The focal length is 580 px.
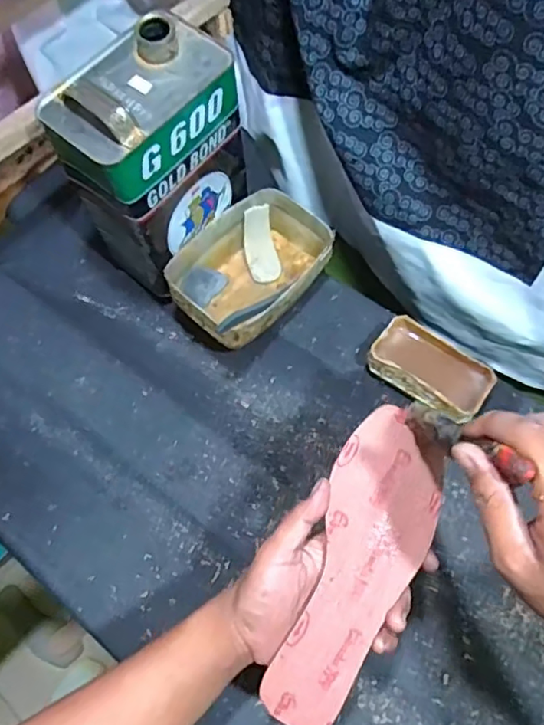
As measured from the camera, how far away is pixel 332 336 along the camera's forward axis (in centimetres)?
67.6

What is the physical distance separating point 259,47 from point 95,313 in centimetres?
40.5

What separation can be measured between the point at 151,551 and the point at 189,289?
0.953 ft

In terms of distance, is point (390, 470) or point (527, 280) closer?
point (390, 470)

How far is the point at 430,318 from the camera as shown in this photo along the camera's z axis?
2.974ft

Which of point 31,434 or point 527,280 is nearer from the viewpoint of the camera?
point 31,434

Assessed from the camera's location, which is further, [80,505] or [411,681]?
[80,505]

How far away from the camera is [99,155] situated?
493 millimetres

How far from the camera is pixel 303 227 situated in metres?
0.69

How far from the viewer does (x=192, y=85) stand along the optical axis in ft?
1.69

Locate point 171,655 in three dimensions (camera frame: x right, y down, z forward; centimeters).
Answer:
(-7.1, 20.8, 41.3)

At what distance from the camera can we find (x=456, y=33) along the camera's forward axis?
568 millimetres

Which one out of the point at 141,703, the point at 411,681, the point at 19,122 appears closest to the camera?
the point at 141,703

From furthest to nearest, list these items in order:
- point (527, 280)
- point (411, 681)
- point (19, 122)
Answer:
point (527, 280) → point (19, 122) → point (411, 681)

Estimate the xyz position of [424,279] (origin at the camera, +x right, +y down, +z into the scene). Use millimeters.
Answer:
(218, -119, 831)

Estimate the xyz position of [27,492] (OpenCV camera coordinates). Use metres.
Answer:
(-0.255, 0.136, 0.609)

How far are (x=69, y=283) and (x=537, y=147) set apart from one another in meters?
0.56

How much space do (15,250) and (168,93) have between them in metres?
0.33

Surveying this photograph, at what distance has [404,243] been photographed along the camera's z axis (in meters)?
0.80

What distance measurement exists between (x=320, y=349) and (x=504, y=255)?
0.28 meters

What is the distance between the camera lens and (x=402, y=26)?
60.8cm

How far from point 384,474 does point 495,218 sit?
42.7 centimetres

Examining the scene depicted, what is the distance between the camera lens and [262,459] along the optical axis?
62.8 cm
